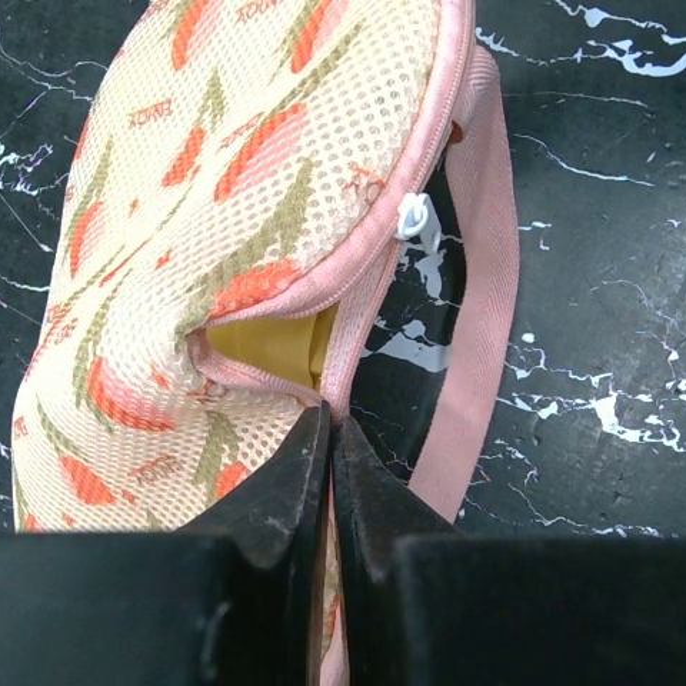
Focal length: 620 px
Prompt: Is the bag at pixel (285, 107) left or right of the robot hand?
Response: Left for the bag at pixel (285, 107).

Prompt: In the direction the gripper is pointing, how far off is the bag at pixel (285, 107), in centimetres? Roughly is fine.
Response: It's 6 centimetres.

